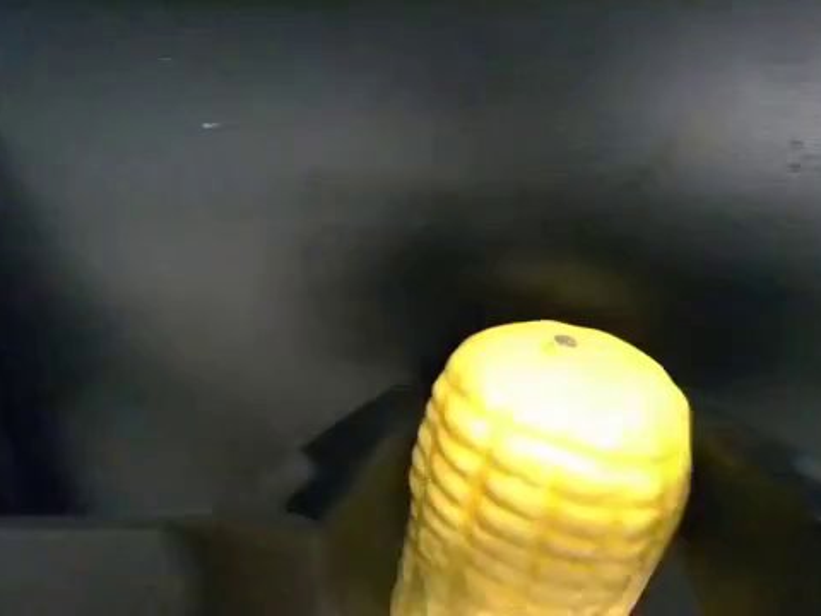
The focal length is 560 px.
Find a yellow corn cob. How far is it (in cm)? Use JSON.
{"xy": [551, 467], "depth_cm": 7.3}
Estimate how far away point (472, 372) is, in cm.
8.3
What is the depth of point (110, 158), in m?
0.102
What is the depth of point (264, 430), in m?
0.120
